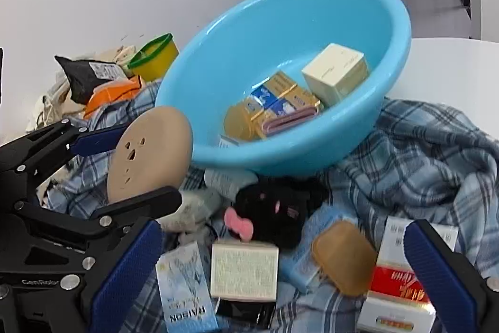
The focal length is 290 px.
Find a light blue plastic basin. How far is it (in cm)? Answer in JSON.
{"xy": [396, 66], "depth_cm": 21.3}
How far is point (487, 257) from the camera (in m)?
0.163
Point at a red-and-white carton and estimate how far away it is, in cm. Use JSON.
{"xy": [399, 293], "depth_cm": 17.1}
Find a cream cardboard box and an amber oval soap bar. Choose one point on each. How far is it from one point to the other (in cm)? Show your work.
Cream cardboard box: at (335, 73), depth: about 32.1 cm
Amber oval soap bar: at (344, 258), depth: about 21.1 cm
Difference across the image: about 16.8 cm
Depth difference = 32.1 - 21.1 = 11.0 cm
Straight-line distance = sqrt(difference across the image^2 + depth difference^2) = sqrt(16.8^2 + 11.0^2) = 20.1 cm
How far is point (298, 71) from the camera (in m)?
0.435
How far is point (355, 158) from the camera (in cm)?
31.5
